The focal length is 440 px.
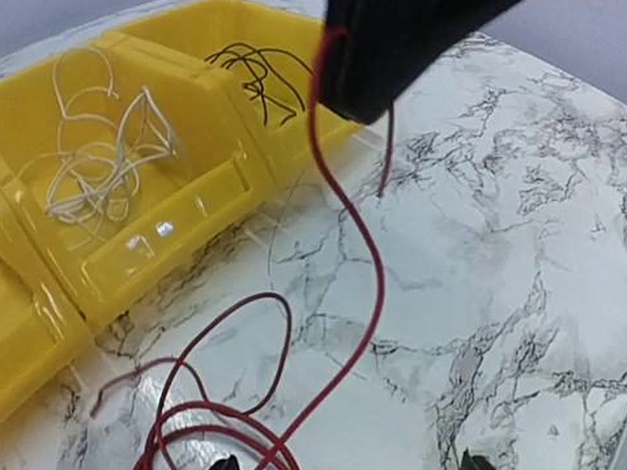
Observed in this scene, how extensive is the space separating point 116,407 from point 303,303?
0.105m

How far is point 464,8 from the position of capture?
0.107 metres

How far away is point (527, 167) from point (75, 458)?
351mm

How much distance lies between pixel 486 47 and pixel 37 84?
495 mm

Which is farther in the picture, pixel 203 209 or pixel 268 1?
pixel 268 1

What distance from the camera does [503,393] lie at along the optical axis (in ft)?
0.618

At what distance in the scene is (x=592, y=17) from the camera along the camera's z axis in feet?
1.497

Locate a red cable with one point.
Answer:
(224, 415)

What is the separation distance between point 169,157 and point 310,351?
153 mm

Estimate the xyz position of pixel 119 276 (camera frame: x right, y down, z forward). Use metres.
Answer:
(-0.085, 0.017, 0.180)

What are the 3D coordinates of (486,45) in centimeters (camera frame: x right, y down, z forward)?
(22.0, -24.9, 50.6)

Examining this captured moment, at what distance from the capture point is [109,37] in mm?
265

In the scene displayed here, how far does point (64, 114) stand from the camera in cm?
26.9

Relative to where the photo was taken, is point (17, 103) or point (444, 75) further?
point (444, 75)

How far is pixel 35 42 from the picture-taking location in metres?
0.493

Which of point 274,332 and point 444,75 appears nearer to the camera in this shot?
point 274,332

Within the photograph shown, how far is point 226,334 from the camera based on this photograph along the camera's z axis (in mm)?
206

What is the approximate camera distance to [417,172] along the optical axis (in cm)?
30.0
